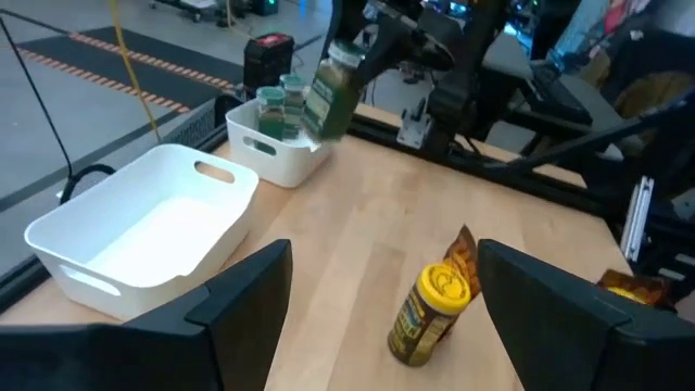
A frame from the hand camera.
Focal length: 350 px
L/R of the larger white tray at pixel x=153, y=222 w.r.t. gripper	left
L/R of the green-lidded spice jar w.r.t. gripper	left
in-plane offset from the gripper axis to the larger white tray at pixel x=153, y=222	left: 26 cm, down: 12 cm
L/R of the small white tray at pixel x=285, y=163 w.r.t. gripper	left
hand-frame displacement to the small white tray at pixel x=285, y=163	left: 11 cm, down: 7 cm, forward: 41 cm
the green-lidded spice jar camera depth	36 cm
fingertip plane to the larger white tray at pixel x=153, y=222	30 cm
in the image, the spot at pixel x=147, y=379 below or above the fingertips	below
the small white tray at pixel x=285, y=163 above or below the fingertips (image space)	above
